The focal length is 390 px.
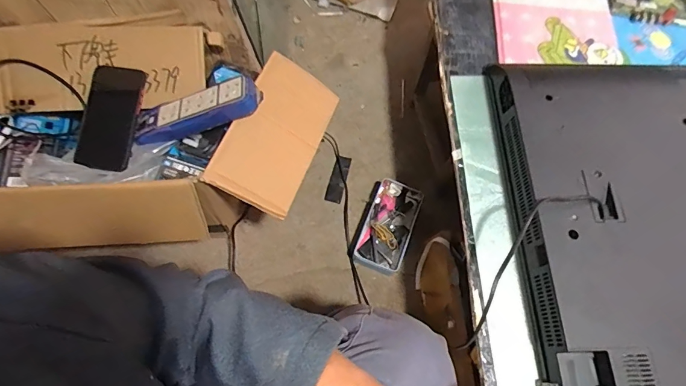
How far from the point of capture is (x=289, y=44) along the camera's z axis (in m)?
0.989

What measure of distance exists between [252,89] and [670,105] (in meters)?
0.600

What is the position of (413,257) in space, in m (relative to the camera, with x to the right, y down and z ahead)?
(0.146, 0.135, 0.818)

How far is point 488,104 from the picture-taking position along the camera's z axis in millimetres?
628

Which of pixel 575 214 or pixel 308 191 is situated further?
pixel 308 191

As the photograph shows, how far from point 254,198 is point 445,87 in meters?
0.355

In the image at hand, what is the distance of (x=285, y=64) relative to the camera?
2.047 feet

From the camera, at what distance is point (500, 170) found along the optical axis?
586 mm

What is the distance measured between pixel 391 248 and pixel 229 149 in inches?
16.02

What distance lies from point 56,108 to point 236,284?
462 millimetres

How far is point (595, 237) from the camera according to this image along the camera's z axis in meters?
0.490

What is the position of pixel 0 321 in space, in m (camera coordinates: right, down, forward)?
(-0.147, 0.055, 0.169)

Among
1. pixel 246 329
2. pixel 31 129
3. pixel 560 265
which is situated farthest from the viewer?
pixel 31 129

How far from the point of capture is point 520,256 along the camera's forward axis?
514mm

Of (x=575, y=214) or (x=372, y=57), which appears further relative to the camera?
(x=372, y=57)

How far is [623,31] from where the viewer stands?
0.687m

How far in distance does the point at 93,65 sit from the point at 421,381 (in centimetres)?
62.9

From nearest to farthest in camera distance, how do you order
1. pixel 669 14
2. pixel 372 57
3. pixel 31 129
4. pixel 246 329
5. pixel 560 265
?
pixel 246 329 → pixel 560 265 → pixel 31 129 → pixel 669 14 → pixel 372 57

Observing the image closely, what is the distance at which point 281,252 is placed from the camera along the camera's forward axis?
2.667ft

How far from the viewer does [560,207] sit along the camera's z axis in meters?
0.494

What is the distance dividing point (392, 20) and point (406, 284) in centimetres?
69.9

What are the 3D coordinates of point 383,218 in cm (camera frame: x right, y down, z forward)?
(8.7, 5.3, 83.6)
